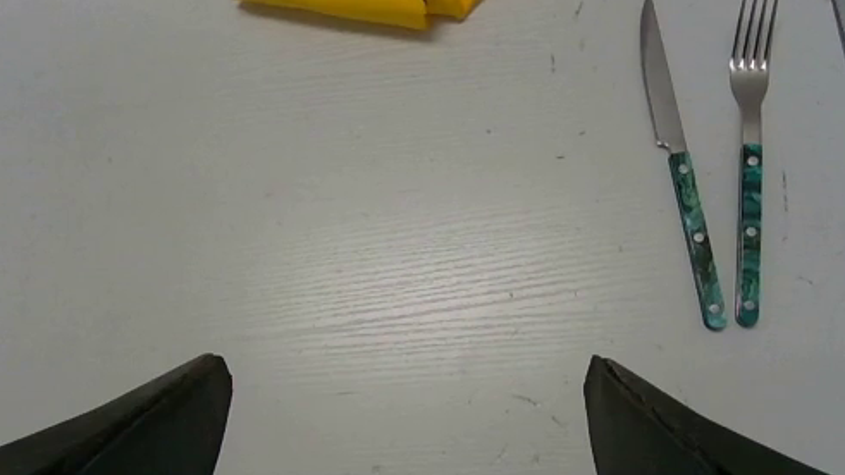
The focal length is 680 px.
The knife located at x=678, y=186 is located 13.3 inches from the end effector's fingertips.
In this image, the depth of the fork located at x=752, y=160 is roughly 16.7 inches.
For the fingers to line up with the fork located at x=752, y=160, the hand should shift 8.1 inches right.
